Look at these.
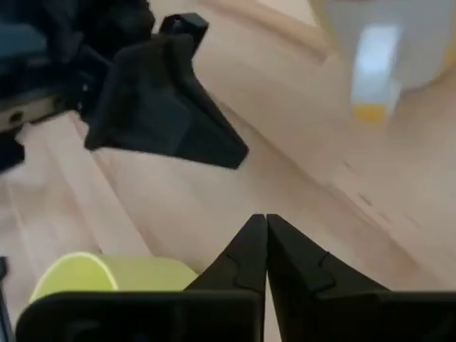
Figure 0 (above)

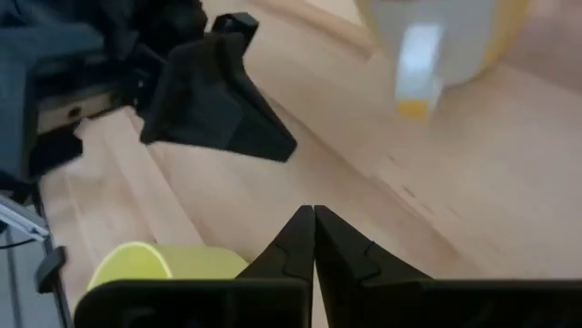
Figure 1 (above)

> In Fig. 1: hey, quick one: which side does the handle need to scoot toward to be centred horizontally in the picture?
left
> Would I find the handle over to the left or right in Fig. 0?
right
